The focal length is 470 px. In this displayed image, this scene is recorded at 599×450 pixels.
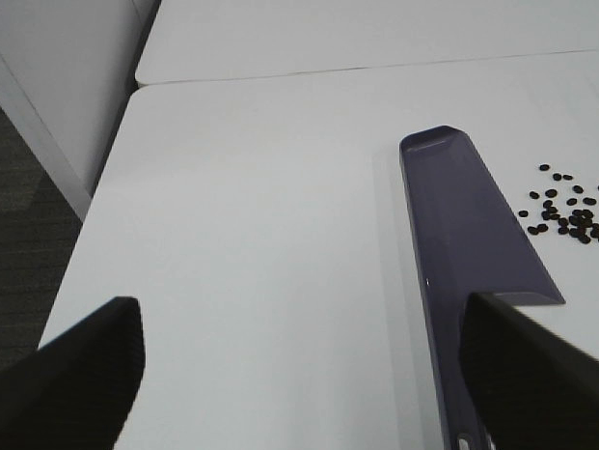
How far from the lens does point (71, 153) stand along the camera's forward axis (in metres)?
0.51

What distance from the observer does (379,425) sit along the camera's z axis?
1.171ft

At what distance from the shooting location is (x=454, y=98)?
1.858 feet

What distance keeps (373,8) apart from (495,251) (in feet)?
1.44

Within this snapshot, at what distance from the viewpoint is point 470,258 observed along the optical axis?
16.85 inches

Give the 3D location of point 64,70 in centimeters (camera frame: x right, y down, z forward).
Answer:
(-24.8, -16.2, 50.1)

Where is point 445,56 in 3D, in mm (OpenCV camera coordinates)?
(190, -220, 616)

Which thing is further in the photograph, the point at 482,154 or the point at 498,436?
the point at 482,154

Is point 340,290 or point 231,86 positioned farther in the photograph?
point 231,86

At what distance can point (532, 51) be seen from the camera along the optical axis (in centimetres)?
60.7

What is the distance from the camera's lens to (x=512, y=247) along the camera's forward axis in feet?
1.42

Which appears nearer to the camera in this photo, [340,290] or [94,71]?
[340,290]

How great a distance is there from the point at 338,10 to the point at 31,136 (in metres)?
0.46

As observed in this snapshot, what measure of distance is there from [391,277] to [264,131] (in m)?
0.24

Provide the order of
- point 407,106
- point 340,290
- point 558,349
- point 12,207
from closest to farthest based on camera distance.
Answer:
1. point 558,349
2. point 340,290
3. point 407,106
4. point 12,207

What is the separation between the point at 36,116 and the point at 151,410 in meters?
0.29

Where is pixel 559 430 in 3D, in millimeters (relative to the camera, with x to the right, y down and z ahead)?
(44, 34, 82)

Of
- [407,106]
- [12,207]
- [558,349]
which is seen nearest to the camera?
[558,349]

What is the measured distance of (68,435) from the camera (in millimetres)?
86

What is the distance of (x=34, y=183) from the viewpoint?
4.624ft

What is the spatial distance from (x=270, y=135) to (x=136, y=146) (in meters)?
0.16

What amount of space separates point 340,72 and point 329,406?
1.360 ft

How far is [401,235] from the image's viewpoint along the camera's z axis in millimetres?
455
